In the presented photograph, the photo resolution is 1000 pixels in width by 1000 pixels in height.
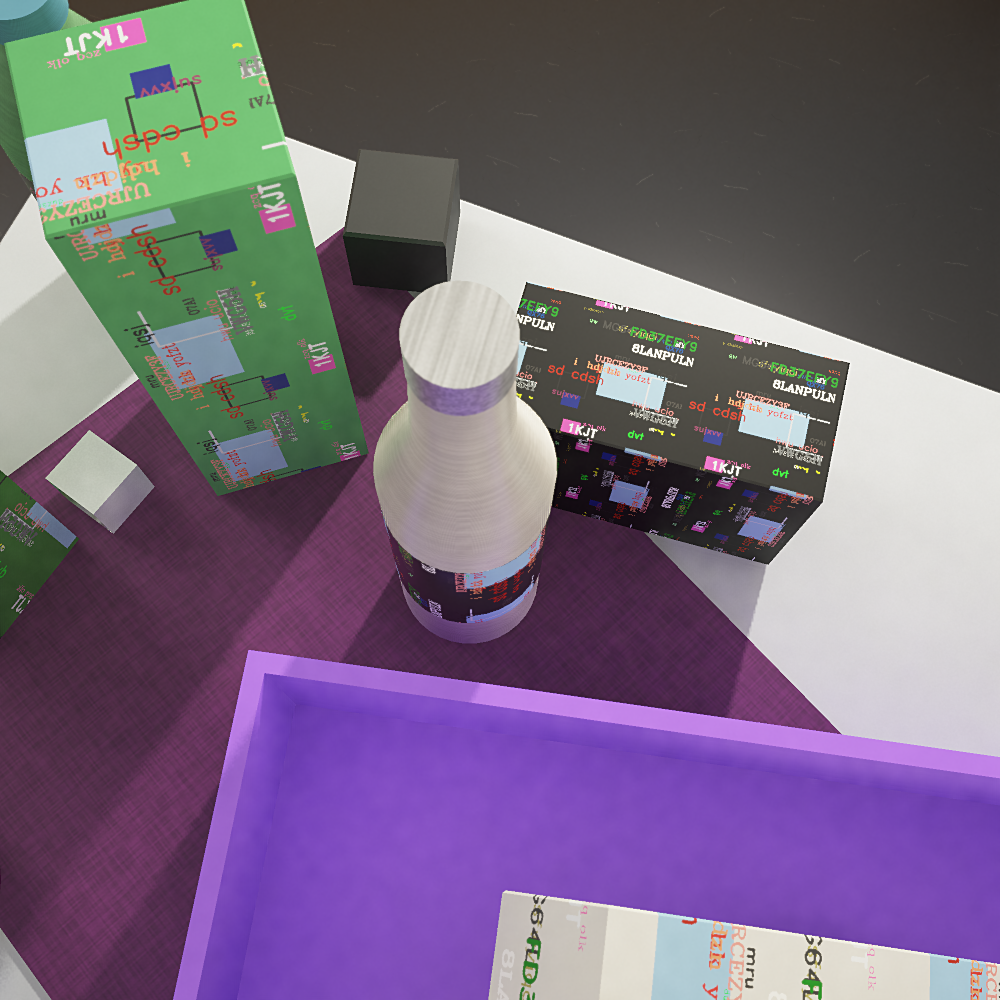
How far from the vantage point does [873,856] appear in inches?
18.21

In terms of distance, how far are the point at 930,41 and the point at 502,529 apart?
1.336 m

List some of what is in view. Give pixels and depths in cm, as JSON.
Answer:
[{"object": "cube", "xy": [100, 481], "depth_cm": 48.5}]

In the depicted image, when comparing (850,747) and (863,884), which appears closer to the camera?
(850,747)

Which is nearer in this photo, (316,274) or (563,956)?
(563,956)

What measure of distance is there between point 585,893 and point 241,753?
153mm

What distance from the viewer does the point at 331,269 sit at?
551 millimetres

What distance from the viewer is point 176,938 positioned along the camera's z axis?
45.2 cm

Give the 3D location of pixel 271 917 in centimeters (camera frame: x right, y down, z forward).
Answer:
(-9.1, 16.6, 45.2)

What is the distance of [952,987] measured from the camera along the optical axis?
38.5 cm

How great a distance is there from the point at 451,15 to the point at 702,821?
1.226 metres

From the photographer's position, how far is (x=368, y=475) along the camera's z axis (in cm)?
51.7

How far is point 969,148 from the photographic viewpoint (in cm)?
137.7

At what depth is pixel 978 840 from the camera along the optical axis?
0.465 metres

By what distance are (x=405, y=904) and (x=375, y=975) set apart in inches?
1.12

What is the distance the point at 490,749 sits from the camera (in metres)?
0.474

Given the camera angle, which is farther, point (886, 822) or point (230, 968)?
point (886, 822)

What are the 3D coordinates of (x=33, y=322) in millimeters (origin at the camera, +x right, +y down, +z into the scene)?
(-222, -85, 542)
